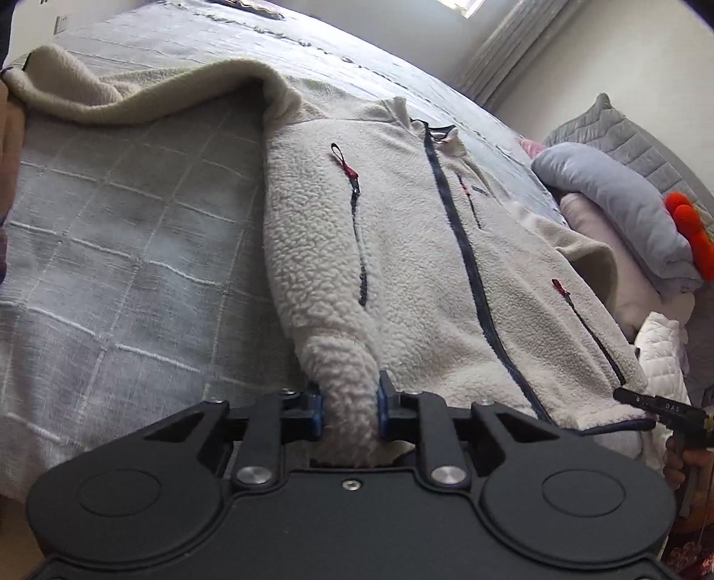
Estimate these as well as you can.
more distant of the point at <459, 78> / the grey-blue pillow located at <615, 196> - the point at <459, 78>
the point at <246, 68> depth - 27 centimeters
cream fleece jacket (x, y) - <401, 267>
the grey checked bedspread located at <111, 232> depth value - 20 centimeters
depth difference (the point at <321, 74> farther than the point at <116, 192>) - 37 centimeters
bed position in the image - <133, 249>
